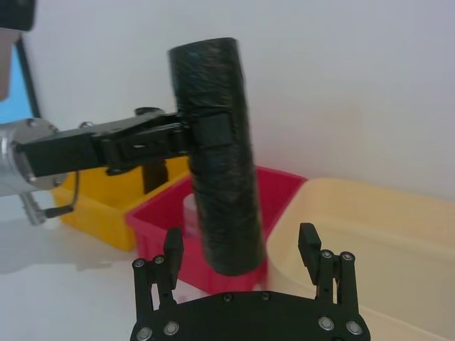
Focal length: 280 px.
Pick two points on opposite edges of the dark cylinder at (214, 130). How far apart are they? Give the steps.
True size ≈ 14.8 cm
Edges: (201, 41), (237, 274)
Size in pixels = sqrt((237 - 201)^2 + (274 - 41)^2) = 236 px
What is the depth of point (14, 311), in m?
0.303
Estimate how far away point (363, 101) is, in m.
0.441
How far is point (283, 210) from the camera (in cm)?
36.6
